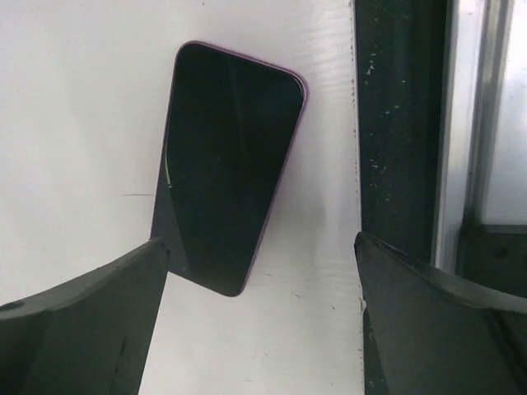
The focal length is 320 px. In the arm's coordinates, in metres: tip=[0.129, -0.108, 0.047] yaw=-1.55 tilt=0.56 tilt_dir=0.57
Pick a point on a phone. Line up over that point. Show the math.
Phone: at (236, 104)
Where the gripper would land: (283, 206)
Offset right in the picture ≈ -0.025 m
Offset up in the picture ≈ 0.056 m
Picture right, in the arm's axes = (cos(yaw), sin(yaw)) = (cos(-1.55), sin(-1.55)) = (0.021, -1.000)
Picture up, in the arm's axes = (-sin(yaw), cos(yaw)) = (1.000, 0.021)
Move = offset right × picture right + offset up × picture up = -0.025 × (0.021, -1.000) + 0.056 × (1.000, 0.021) = (0.055, 0.026) m
Target = tip + move = (0.129, -0.108) + (0.055, 0.026) = (0.184, -0.082) m
Distance to move = √(0.055² + 0.026²) = 0.061 m
Lined up already (within 0.02 m)? 0.061 ≥ 0.02, so no
